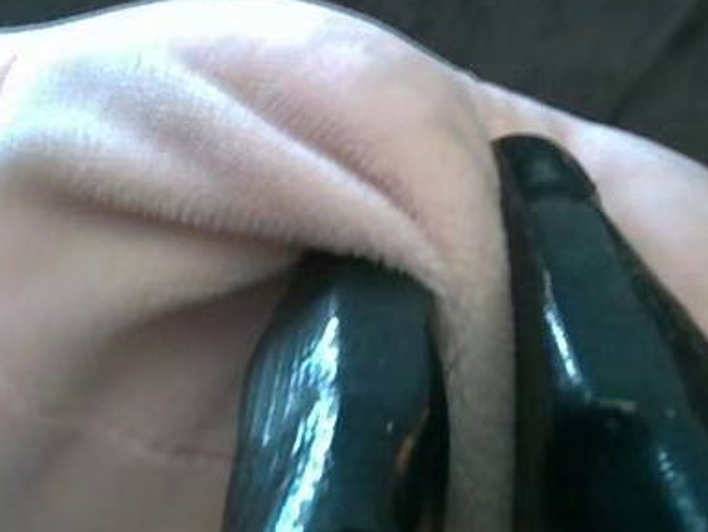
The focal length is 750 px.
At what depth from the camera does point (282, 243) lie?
0.067 m

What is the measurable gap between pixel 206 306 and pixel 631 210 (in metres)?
0.058

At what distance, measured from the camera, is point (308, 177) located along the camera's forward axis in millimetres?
65

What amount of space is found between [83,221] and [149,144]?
0.035 feet

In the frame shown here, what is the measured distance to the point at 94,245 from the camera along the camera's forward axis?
0.237 ft

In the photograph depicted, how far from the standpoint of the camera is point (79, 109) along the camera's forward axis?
0.245 feet

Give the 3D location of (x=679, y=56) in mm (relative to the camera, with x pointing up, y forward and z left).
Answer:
(122, 423, -188)

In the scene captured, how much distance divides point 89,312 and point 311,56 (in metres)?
0.034

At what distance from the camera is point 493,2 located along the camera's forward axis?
16.89 inches

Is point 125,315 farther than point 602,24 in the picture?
No

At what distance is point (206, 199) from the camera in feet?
0.221

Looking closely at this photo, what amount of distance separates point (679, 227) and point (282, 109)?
0.056 meters

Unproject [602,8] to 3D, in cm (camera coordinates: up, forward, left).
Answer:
(15.0, 42.2, -14.4)

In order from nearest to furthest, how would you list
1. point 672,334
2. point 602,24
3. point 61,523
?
point 672,334, point 61,523, point 602,24

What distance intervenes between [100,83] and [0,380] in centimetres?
3.3

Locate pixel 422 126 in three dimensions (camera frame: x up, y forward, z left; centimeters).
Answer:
(1.3, 7.0, -0.6)

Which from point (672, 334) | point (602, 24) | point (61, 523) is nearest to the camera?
point (672, 334)

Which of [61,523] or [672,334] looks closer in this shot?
[672,334]

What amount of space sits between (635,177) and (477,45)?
1.164 feet

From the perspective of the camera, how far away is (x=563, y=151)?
81 mm

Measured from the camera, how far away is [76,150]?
0.235ft

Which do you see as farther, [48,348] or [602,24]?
[602,24]

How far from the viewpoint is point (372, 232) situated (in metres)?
0.063
